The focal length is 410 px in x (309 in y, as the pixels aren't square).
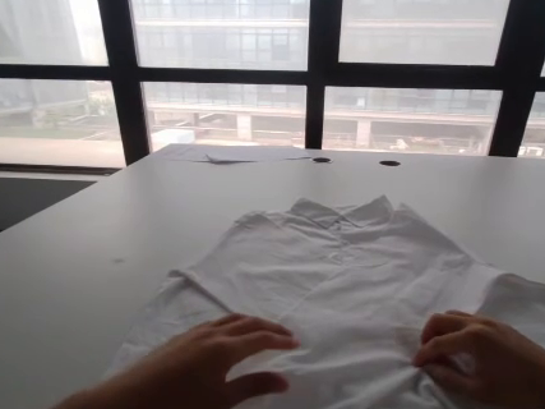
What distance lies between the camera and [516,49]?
1.40 metres

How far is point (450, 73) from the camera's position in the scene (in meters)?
1.60

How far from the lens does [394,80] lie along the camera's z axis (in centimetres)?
162.8

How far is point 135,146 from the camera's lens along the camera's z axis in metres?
2.02

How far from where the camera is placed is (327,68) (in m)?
1.53

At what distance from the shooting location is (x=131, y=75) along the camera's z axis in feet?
5.81

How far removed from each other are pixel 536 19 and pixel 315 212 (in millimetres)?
1443

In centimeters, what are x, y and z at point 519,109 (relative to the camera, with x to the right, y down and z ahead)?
(104.4, -53.5, 159.3)

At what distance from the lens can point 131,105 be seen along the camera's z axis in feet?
6.15

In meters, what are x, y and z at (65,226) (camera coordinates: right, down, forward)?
(-0.380, 0.046, 0.802)

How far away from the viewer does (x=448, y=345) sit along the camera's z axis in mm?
382

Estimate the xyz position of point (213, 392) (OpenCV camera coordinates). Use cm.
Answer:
(-4.1, 18.0, 33.1)

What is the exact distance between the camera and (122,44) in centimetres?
167.7
